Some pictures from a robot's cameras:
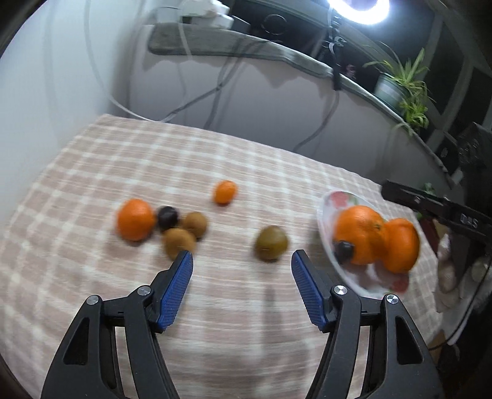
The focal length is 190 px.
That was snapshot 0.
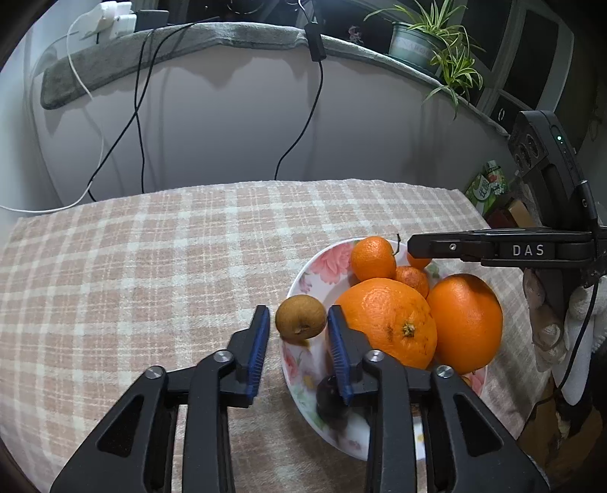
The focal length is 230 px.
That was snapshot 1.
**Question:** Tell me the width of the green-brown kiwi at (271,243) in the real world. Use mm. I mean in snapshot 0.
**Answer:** 37

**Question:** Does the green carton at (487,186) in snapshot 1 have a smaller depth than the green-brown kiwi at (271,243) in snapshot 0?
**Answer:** No

